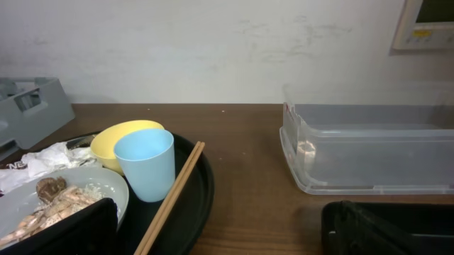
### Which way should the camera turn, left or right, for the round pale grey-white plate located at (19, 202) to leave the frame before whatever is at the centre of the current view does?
right

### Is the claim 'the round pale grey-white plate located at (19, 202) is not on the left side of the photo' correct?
no

